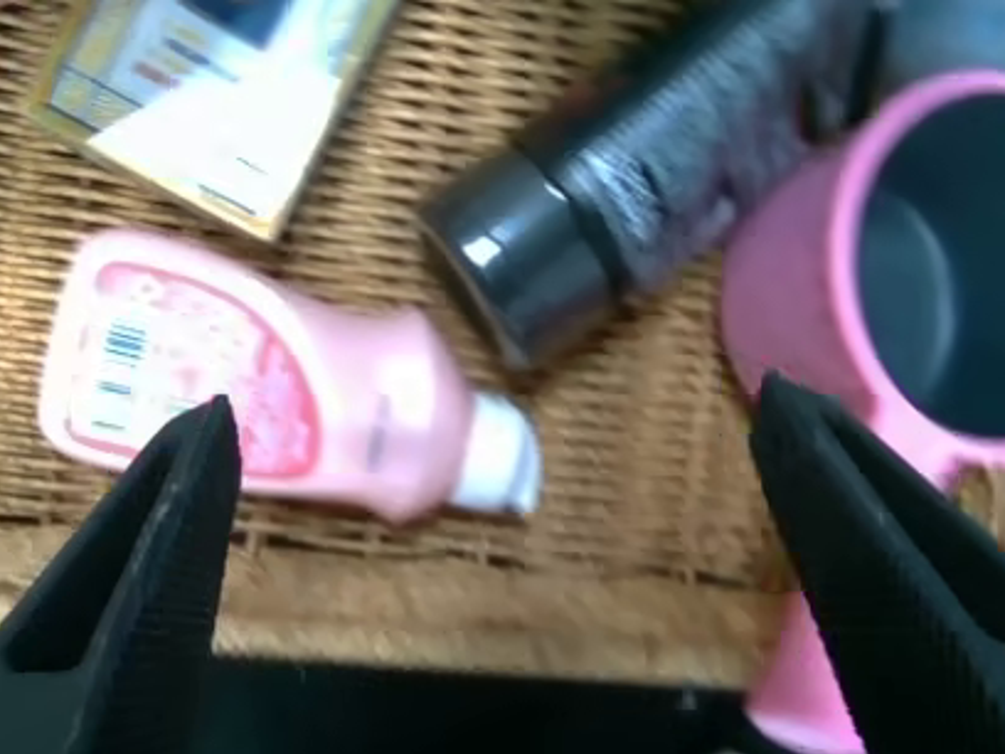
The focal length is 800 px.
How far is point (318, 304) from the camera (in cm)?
18.7
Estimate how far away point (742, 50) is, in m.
0.16
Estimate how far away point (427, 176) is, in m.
0.21
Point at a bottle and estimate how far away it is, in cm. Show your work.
Position in the image: (373, 432)
Opposite edges: (52, 335), (533, 431)
Apparent span = √((533 - 52)² + (431 - 335)²) = 490 px
Real span ≈ 11.7 cm
Distance from the camera = focal length × real span / apparent span = 800 × 11.7 / 490 = 19.1 cm
